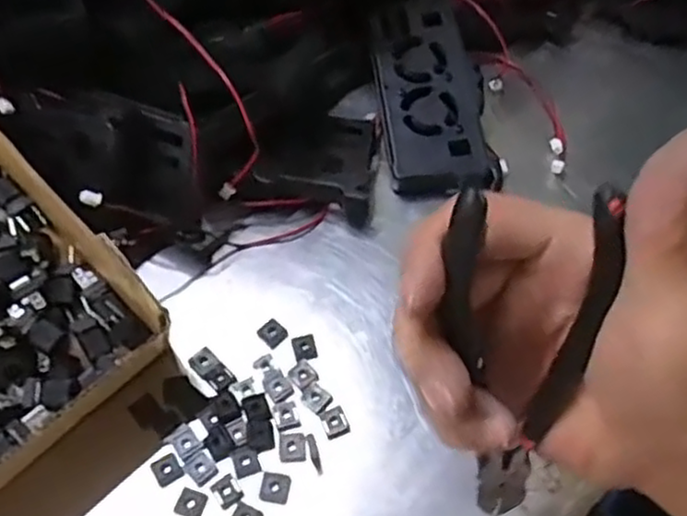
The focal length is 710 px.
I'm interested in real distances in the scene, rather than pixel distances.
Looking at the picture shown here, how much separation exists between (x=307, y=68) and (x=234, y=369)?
7.70 inches

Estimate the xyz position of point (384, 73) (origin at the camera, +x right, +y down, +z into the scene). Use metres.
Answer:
(0.027, -0.120, 0.458)

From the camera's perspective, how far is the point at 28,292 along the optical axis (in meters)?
0.361

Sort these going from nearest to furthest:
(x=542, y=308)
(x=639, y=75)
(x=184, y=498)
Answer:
(x=542, y=308)
(x=184, y=498)
(x=639, y=75)

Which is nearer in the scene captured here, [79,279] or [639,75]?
[79,279]

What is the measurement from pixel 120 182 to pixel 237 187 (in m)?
0.064

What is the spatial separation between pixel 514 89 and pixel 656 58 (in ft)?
0.376

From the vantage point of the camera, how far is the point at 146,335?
1.227ft

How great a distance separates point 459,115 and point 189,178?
0.171m

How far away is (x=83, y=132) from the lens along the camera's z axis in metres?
0.389

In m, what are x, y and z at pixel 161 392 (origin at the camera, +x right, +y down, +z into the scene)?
(-0.094, 0.070, 0.377)

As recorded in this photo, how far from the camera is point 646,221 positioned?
0.181 metres

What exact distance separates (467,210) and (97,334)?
249 mm

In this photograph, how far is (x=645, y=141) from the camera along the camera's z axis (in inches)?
18.74

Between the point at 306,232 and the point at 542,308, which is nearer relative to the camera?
the point at 542,308

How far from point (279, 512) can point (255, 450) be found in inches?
1.30

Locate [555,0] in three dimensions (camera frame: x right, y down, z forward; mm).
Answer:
(155, -188, 508)

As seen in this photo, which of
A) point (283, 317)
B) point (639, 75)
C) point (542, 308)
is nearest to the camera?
point (542, 308)

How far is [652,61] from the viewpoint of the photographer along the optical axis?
1.654 feet

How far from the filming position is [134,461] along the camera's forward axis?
1.242ft

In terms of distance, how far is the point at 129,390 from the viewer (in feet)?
1.219

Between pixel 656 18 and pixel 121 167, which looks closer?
pixel 121 167

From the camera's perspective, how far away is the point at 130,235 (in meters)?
0.429
